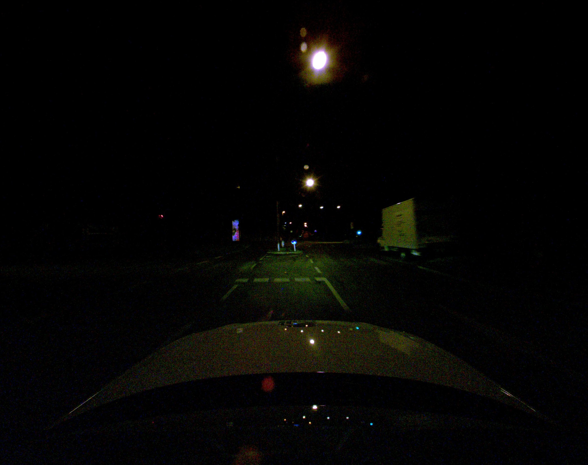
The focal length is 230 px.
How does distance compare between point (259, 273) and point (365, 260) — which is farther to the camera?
point (365, 260)

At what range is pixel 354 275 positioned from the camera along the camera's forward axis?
828 centimetres

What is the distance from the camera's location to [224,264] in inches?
469

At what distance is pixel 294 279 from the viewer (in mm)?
7599

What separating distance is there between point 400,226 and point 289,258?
6.64 metres

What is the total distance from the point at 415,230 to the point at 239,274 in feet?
25.8

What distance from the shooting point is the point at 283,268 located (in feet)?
33.9

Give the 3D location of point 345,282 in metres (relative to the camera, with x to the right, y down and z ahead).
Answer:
(1.59, 1.53, 7.10)

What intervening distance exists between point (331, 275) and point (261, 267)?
364cm

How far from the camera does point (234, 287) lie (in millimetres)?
6709

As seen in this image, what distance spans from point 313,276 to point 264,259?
20.8 feet

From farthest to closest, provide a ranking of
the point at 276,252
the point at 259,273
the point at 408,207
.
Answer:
the point at 276,252
the point at 408,207
the point at 259,273

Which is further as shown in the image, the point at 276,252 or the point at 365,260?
the point at 276,252

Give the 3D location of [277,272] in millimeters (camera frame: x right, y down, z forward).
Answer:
(-632, 1565, 9130)

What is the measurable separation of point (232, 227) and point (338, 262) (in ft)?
91.1

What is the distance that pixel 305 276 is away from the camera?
329 inches

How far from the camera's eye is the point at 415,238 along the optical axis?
404 inches

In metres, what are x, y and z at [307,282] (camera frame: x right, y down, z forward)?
(0.42, 1.54, 7.10)

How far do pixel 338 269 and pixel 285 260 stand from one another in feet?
14.2

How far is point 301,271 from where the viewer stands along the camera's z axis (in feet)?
30.5

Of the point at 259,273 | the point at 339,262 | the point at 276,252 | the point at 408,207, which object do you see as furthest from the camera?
the point at 276,252

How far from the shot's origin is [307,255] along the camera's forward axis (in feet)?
52.0
